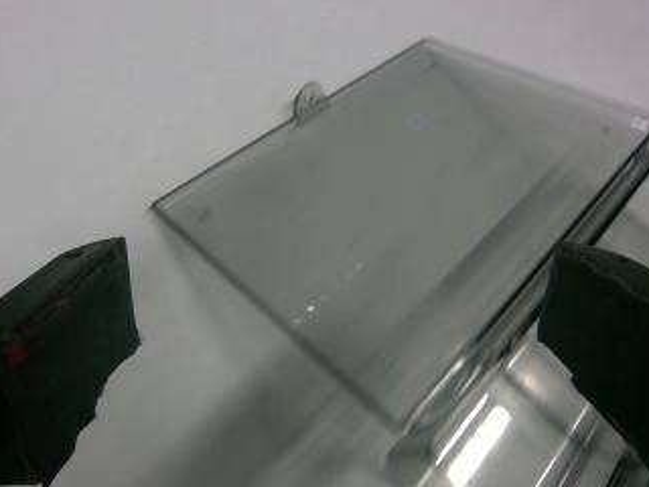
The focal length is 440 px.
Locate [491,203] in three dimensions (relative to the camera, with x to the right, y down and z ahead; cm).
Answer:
(7.8, -1.9, 21.2)

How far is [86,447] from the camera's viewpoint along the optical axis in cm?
13.2

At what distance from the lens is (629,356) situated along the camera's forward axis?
0.075 m

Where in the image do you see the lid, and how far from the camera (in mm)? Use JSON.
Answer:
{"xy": [404, 214], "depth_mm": 198}

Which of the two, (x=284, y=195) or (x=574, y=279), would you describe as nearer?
(x=574, y=279)

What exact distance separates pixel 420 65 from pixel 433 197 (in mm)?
89

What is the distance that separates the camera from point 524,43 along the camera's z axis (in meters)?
0.278

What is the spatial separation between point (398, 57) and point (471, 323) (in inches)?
6.02

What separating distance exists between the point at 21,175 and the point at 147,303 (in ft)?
0.254

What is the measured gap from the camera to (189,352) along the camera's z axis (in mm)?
152

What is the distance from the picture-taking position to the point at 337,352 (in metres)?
0.163

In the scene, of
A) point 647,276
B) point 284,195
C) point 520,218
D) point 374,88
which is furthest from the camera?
point 374,88

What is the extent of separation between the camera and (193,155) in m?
0.190

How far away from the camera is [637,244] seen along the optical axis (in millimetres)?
217

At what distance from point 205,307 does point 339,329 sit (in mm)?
51

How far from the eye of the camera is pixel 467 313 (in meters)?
0.181

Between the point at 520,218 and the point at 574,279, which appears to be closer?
the point at 574,279

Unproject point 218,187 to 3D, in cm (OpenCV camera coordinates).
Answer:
(-4.6, -2.4, 18.5)
